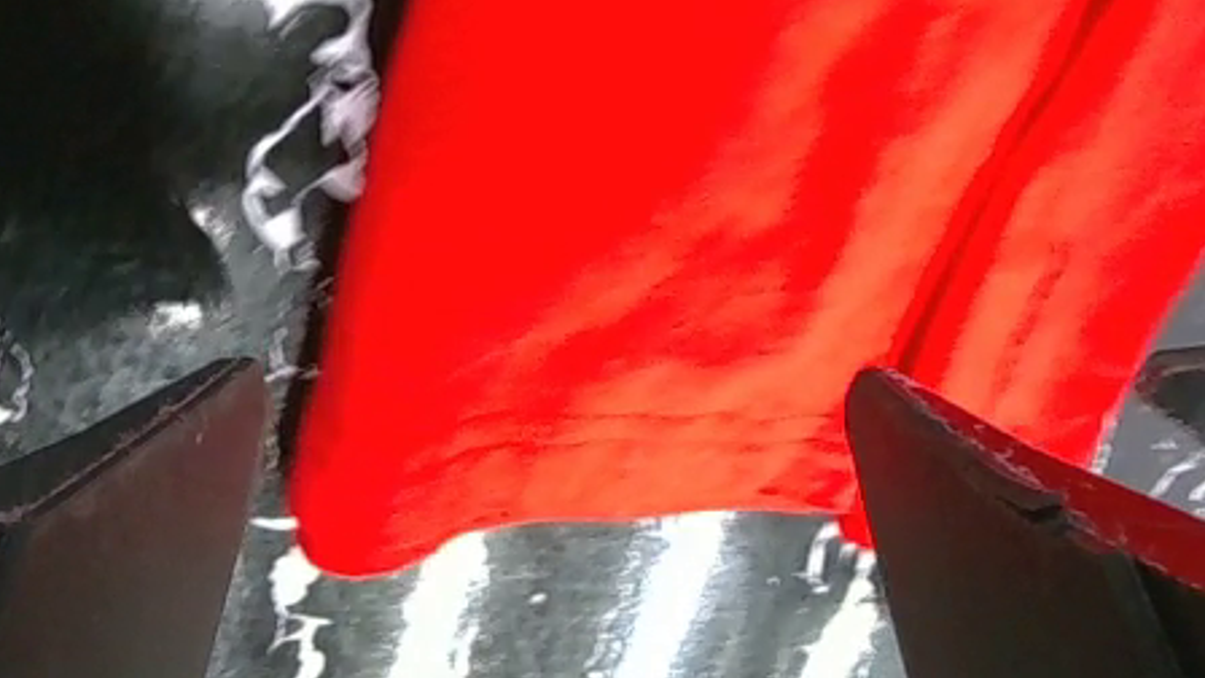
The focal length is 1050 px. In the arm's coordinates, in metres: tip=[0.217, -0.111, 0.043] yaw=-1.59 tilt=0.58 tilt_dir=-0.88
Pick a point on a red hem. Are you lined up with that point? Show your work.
Red hem: at (512, 491)
Where the gripper would land: (481, 307)
Gap right in the picture: about 0.008 m
Gap up in the picture: about -0.047 m
Picture right, in the arm's axes = (cos(yaw), sin(yaw)) = (cos(-1.59), sin(-1.59)) = (-0.019, -1.000)
Picture up, in the arm's axes = (-sin(yaw), cos(yaw)) = (1.000, -0.019)
Move = gap right * picture right + gap up * picture up = 0.008 * (-0.019, -1.000) + (-0.047) * (1.000, -0.019) = (-0.047, -0.007) m
New position = tip + move = (0.217, -0.111) + (-0.047, -0.007) = (0.170, -0.118) m
Length of the move = sqrt((-0.047)^2 + (-0.007)^2) = 0.048 m
Lined up (within 0.02 m)? 0.048 >= 0.02, so no
